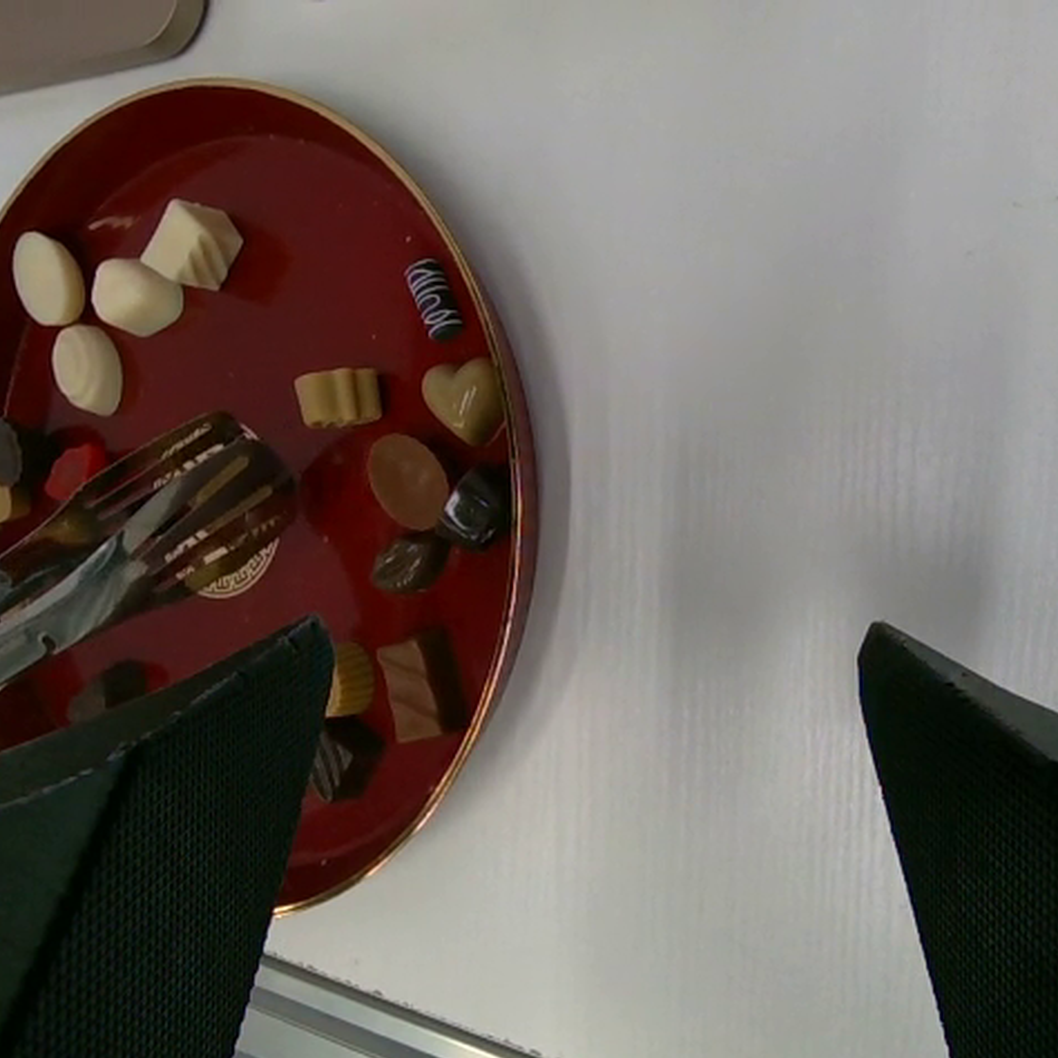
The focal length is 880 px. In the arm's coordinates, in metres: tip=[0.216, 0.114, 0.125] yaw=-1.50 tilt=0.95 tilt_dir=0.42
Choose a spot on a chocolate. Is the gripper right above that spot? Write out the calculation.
Chocolate: at (409, 568)
Where the gripper would land: (771, 597)
Gap right in the image ≈ -0.116 m
Gap up in the image ≈ 0.006 m
Image right, in the arm's axes = (cos(yaw), sin(yaw)) = (cos(-1.50), sin(-1.50)) = (0.071, -0.997)
Image up, in the arm's axes = (-sin(yaw), cos(yaw)) = (0.997, 0.071)
Move = gap right × image right + gap up × image up = -0.116 × (0.071, -0.997) + 0.006 × (0.997, 0.071) = (-0.002, 0.116) m
Goal = tip + move = (0.216, 0.114) + (-0.002, 0.116) = (0.214, 0.230) m
Length of the move = √((-0.002)² + 0.116²) = 0.116 m
Lined up (within 0.02 m)? 0.116 ≥ 0.02, so no
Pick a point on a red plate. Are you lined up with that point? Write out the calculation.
Red plate: at (333, 224)
Where the gripper would land: (771, 597)
Gap right in the image ≈ -0.153 m
Gap up in the image ≈ 0.126 m
Image right, in the arm's axes = (cos(yaw), sin(yaw)) = (cos(-1.50), sin(-1.50)) = (0.071, -0.997)
Image up, in the arm's axes = (-sin(yaw), cos(yaw)) = (0.997, 0.071)
Move = gap right × image right + gap up × image up = -0.153 × (0.071, -0.997) + 0.126 × (0.997, 0.071) = (0.115, 0.161) m
Goal = tip + move = (0.216, 0.114) + (0.115, 0.161) = (0.331, 0.275) m
Length of the move = √(0.115² + 0.161²) = 0.198 m
Lined up (within 0.02 m)? 0.198 ≥ 0.02, so no
